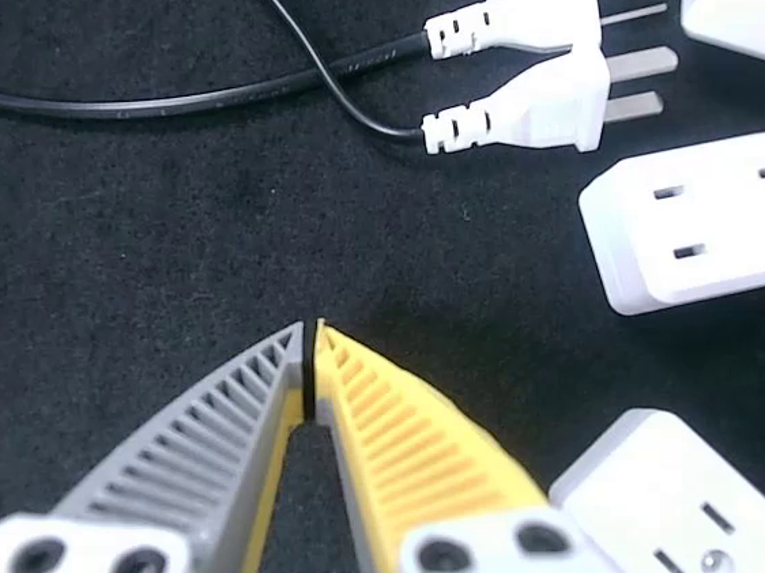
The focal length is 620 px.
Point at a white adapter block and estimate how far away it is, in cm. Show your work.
Position in the image: (686, 223)
Edges: (681, 149), (710, 297)
Apparent span = sqrt((710 - 681)^2 + (297 - 149)^2) = 151 px
Physical span: about 2.9 cm
Depth = focal length * physical span / apparent span = 620 * 2.9 / 151 = 11.9 cm
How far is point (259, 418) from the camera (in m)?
0.097
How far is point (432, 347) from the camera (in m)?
0.142
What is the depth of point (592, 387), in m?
0.137
